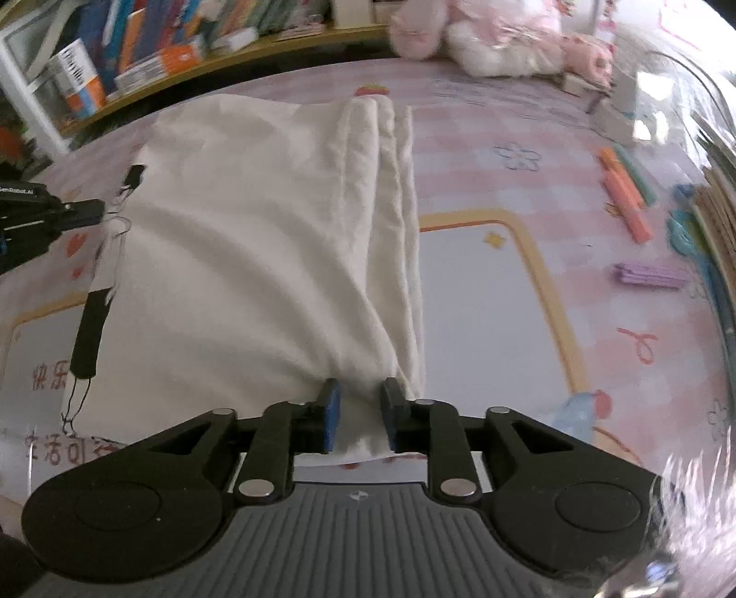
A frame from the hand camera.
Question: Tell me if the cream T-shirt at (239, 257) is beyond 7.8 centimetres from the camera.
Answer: Yes

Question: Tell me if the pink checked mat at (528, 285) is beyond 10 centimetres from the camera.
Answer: Yes

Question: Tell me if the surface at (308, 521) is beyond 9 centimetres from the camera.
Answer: No

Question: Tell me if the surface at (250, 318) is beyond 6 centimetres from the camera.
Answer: Yes

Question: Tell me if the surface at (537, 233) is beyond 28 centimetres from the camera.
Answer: No

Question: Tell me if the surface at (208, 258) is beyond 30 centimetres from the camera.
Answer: No

